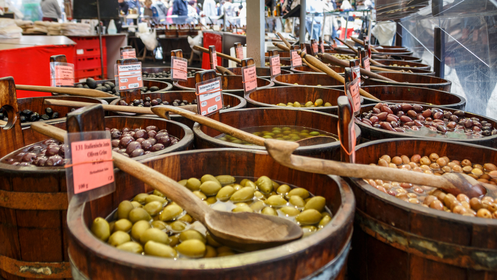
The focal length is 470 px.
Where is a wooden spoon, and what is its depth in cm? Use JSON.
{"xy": [202, 212], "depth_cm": 53.9}
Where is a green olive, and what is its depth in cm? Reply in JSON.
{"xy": [159, 249], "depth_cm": 49.8}
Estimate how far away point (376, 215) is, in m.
0.559
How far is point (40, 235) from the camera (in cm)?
64.8
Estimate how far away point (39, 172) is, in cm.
62.6
